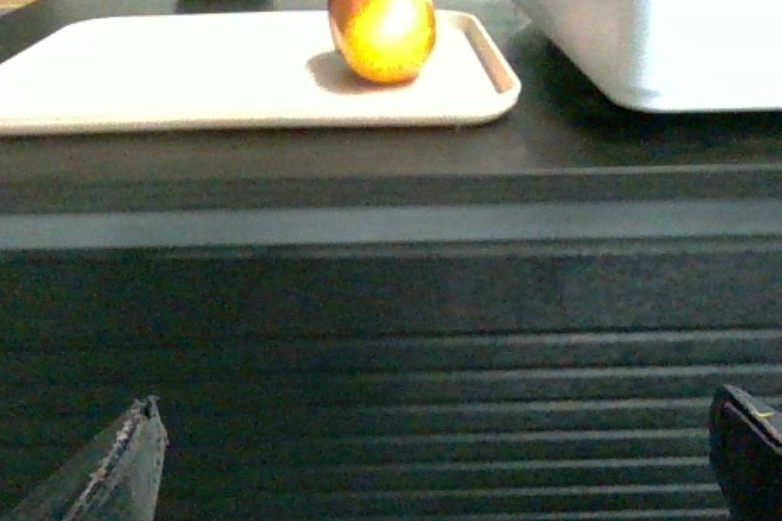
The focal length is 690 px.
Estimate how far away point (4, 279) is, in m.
0.325
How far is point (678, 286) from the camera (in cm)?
32.1
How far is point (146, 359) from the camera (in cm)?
34.0
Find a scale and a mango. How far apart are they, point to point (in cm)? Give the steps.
Scale: pixel (713, 38), depth ~ 29.0 cm
Mango: pixel (380, 27), depth ~ 37.0 cm
Offset in the image plane ~ 14.4 cm
Depth offset = 37.0 - 29.0 = 8.0 cm
Distance = sqrt(offset in the image plane**2 + depth offset**2) = sqrt(14.4**2 + 8.0**2) = 16.5 cm
